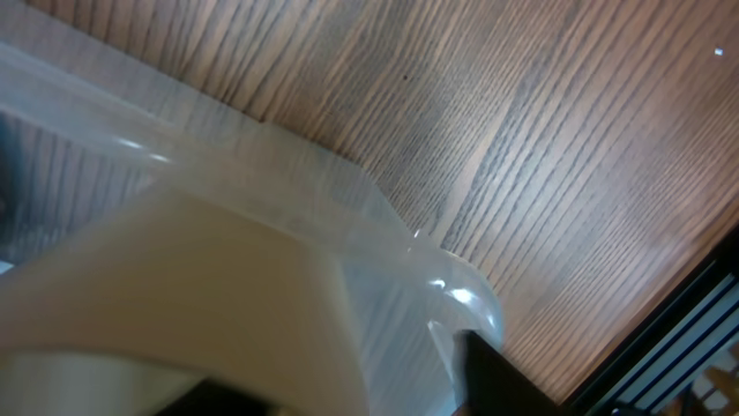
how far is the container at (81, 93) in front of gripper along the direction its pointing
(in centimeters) 12.2 centimeters.
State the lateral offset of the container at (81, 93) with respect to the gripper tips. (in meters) Left: 0.145 meters.
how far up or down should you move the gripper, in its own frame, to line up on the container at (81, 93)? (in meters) Up: 0.043 meters.
